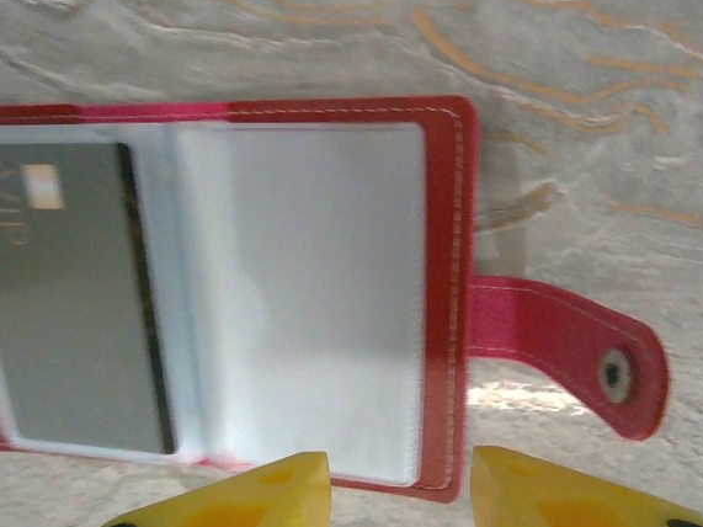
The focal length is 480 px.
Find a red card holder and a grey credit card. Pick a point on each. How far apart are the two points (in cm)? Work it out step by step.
Red card holder: pixel (597, 351), depth ≈ 9.2 cm
Grey credit card: pixel (80, 354), depth ≈ 13.2 cm
Offset in the image plane ≈ 12.6 cm
Depth offset = 13.2 - 9.2 = 4.0 cm
Distance = sqrt(offset in the image plane^2 + depth offset^2) = sqrt(12.6^2 + 4.0^2) = 13.2 cm
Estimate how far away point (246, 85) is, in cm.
11.7
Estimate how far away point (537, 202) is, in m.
0.113
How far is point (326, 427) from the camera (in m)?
0.134
